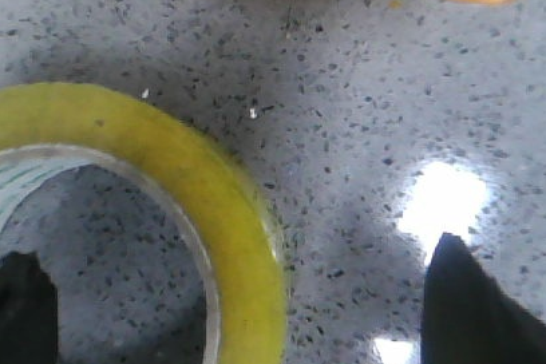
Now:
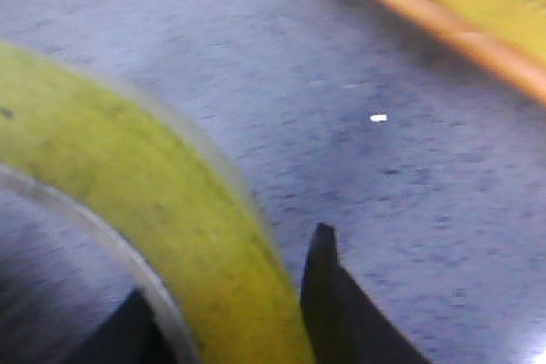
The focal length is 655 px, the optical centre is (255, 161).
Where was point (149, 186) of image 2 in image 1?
moved
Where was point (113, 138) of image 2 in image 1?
moved
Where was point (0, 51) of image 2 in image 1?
moved
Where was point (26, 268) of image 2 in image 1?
out of view
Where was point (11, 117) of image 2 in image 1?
moved
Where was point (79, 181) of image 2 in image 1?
moved
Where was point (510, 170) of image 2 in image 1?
out of view
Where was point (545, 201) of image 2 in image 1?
[162, 13]
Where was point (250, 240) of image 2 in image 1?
moved
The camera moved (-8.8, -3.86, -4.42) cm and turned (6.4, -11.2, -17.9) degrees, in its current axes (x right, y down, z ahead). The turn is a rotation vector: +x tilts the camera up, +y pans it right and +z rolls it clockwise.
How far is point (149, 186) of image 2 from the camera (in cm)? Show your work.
Match in image 1: it moved, so can't triangulate
Estimated depth ≈ 8.7 cm
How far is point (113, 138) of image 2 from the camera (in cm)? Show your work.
Match in image 1: it moved, so can't triangulate
Estimated depth ≈ 8.6 cm
